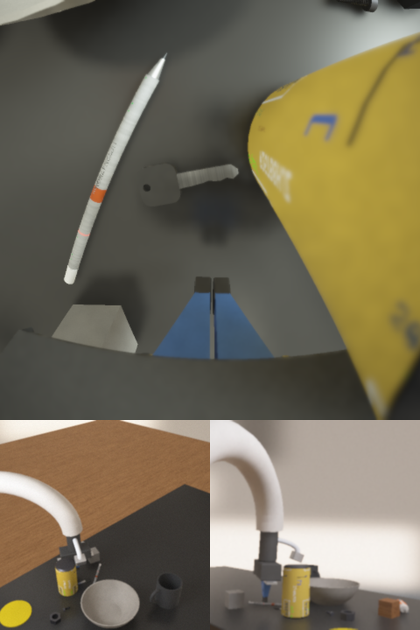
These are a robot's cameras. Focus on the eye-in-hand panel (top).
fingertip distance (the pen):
75 millimeters.
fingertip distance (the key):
53 millimeters.
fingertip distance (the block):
81 millimeters.
